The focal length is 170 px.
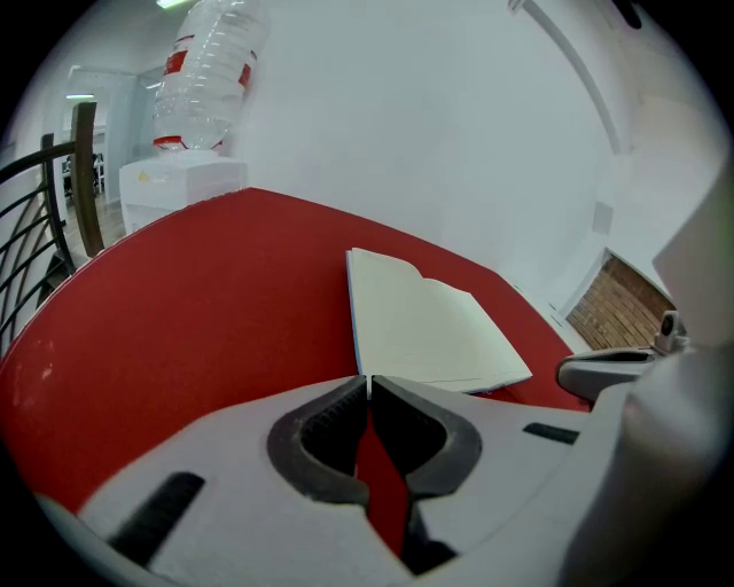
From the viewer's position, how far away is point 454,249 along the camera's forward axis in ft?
2.331

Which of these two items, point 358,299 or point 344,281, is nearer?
point 358,299

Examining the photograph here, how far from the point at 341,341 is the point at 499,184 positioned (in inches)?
33.23

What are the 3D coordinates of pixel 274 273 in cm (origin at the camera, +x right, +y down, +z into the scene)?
(-11.1, -2.3, 19.2)

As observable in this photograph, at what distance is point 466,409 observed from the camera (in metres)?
0.059

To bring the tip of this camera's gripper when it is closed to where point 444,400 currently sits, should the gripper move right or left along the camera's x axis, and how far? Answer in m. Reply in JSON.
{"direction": "right", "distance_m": 0.028}

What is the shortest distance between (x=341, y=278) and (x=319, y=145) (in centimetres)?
50.2

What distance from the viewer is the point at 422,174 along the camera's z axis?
521mm

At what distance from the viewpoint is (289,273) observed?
20.2 centimetres

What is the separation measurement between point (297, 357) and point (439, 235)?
2.324ft

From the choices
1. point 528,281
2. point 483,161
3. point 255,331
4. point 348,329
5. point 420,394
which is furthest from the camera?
point 528,281

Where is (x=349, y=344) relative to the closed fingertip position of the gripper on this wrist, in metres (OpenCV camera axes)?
(-0.025, -0.006, 0.044)

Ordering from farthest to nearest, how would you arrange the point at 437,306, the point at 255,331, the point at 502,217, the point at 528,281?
the point at 528,281, the point at 502,217, the point at 437,306, the point at 255,331

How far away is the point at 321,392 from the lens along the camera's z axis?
0.082 meters

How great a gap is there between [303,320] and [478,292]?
1.367ft

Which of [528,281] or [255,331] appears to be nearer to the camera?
[255,331]

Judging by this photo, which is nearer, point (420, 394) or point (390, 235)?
point (420, 394)

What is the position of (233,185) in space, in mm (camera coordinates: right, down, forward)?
(-403, -324, 392)

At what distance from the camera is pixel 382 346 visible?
0.469 feet

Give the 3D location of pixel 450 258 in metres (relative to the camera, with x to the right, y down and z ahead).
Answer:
(0.296, -0.124, 0.581)

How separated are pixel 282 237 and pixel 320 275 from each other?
0.384 ft

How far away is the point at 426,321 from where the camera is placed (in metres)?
0.187

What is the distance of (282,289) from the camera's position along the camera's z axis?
0.579ft

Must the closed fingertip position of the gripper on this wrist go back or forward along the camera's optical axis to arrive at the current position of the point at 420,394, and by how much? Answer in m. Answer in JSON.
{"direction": "back", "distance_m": 0.033}

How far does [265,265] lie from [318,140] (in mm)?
500

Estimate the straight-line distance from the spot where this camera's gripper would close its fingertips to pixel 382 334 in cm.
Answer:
4.4

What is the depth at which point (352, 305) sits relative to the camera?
0.173 m
